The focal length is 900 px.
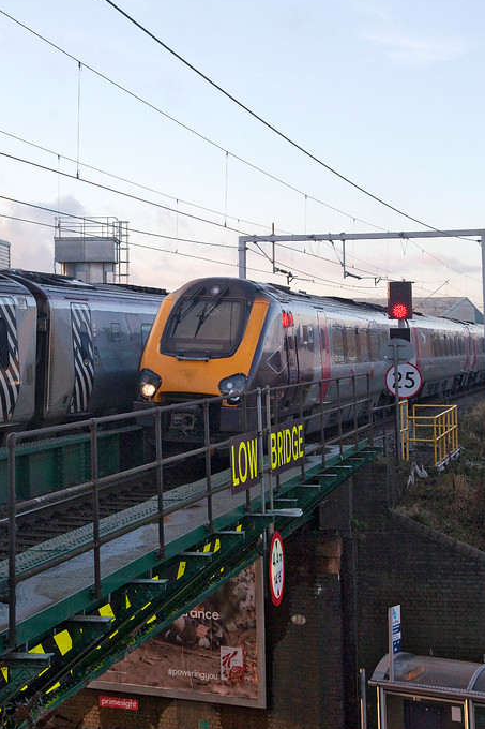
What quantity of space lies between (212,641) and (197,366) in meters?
5.45

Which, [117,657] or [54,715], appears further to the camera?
[117,657]

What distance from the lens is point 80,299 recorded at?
1553cm

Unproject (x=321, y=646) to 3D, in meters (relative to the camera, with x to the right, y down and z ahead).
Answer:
(1.39, 4.95, 16.03)

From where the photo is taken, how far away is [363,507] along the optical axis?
651 inches

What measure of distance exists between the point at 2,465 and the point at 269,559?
11.2 ft

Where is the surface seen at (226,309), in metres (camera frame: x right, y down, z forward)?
(-0.26, -0.89, 14.46)

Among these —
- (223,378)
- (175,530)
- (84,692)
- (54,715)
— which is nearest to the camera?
(54,715)

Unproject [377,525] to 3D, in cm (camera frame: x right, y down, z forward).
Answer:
(244, 291, 1642)

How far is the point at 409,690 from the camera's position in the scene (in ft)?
46.4

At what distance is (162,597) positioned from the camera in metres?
7.83

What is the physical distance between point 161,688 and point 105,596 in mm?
10966

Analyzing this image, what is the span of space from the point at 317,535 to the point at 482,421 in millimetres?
9688

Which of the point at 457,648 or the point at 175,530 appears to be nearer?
the point at 175,530

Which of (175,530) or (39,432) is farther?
(175,530)

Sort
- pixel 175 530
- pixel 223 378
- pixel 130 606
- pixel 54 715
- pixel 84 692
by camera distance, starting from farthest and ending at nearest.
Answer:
pixel 84 692
pixel 223 378
pixel 175 530
pixel 130 606
pixel 54 715

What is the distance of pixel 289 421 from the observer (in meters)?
11.0

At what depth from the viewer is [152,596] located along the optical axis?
706cm

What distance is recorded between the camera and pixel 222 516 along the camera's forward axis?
29.0 ft

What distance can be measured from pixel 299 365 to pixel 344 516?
2957 millimetres

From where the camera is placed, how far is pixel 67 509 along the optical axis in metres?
10.6

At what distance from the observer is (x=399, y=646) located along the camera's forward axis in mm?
15158

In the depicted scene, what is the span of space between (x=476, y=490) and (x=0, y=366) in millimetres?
10319
